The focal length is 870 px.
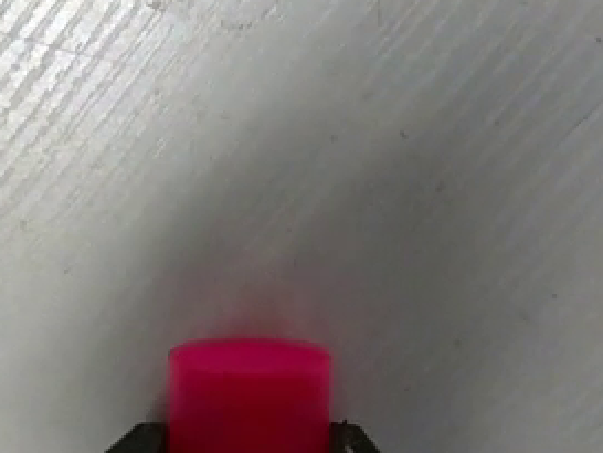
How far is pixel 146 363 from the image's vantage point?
144 mm

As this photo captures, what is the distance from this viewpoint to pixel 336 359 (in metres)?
0.147

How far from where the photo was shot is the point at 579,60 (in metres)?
0.140

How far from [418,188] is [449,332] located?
0.025 meters

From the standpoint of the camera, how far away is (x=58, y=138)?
0.445 ft

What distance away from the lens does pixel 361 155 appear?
140mm

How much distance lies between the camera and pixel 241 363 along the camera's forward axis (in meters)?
0.133

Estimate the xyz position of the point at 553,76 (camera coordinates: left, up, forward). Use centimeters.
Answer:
(-3.9, 2.3, 14.1)

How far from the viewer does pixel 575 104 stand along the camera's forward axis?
142 mm

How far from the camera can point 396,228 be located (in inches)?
5.63

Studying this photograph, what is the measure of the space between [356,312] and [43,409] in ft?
0.183

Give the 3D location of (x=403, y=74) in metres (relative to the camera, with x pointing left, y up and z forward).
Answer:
(-0.016, 0.023, 0.138)

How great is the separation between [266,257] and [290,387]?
0.075ft

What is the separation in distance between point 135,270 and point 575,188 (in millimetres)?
73

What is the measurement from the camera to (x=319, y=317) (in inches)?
5.71

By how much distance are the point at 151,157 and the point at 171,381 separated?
3.5 centimetres

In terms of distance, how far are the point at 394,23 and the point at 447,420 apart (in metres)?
0.067

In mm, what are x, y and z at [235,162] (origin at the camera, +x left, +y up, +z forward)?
(10, 10, 139)
